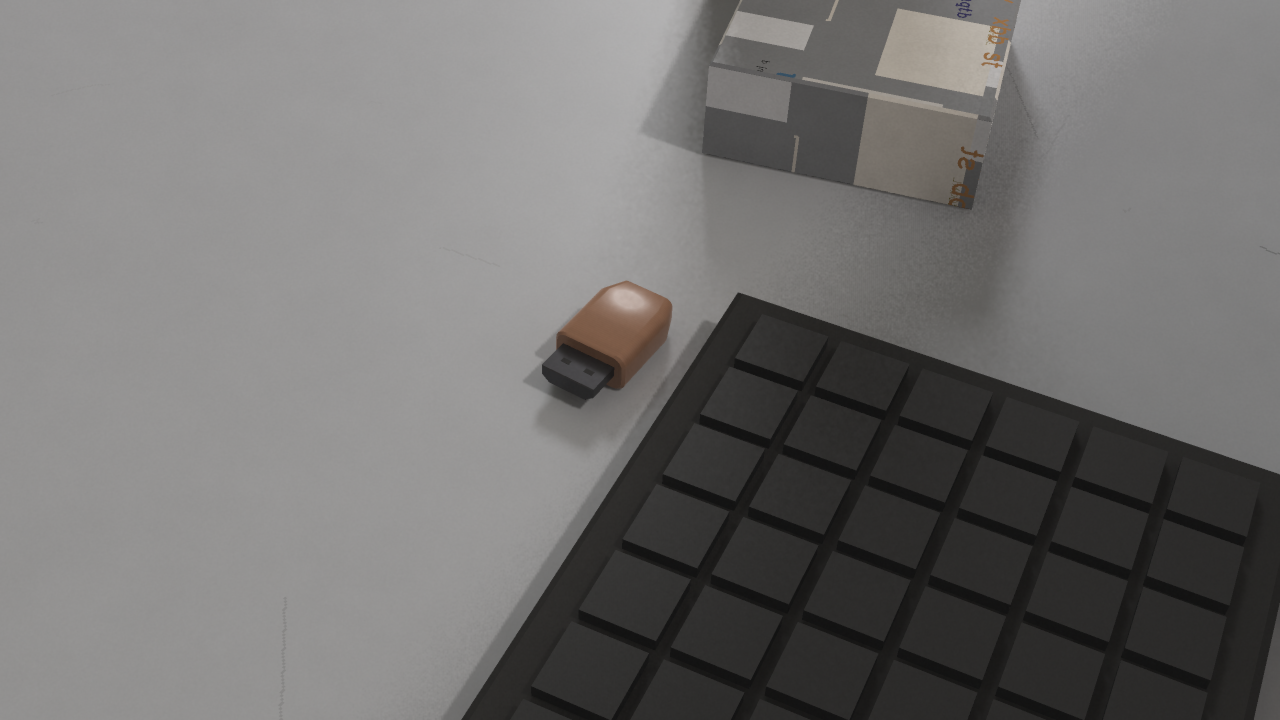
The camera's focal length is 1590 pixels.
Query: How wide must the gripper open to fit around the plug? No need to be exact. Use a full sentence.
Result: A gripper closing on the plug needs an opening of about 20 mm.
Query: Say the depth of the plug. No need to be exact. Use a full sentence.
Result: The plug is at a depth of 361 mm.
